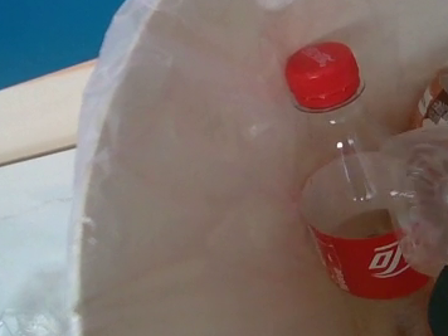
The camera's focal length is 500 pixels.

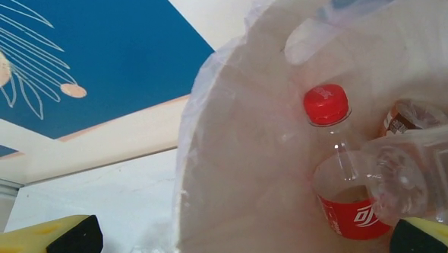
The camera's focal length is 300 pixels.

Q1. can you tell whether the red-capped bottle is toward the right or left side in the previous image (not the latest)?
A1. right

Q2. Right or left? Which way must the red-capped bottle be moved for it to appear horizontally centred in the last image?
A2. left

